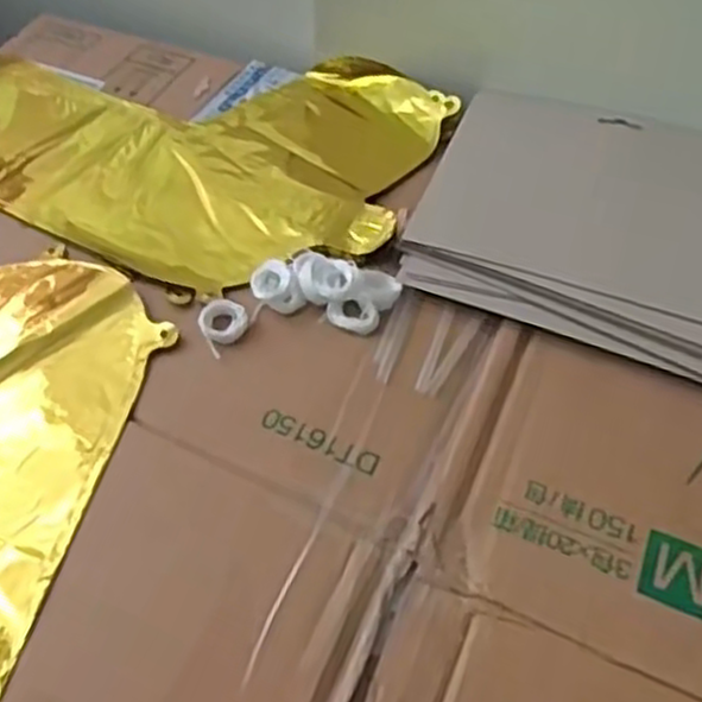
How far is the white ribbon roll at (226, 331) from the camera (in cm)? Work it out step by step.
Edges: (205, 340), (244, 306)
Real span ≈ 2.9 cm
Span in the image = sqrt((244 - 205)^2 + (340 - 306)^2) = 52 px
Focal length ≈ 870 px
Distance = focal length * real span / span in the image = 870 * 2.9 / 52 = 48.5 cm
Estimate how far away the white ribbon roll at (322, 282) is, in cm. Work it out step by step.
Edges: (295, 271), (359, 271)
Real span ≈ 3.7 cm
Span in the image = 359 - 295 = 64 px
Distance = focal length * real span / span in the image = 870 * 3.7 / 64 = 50.3 cm
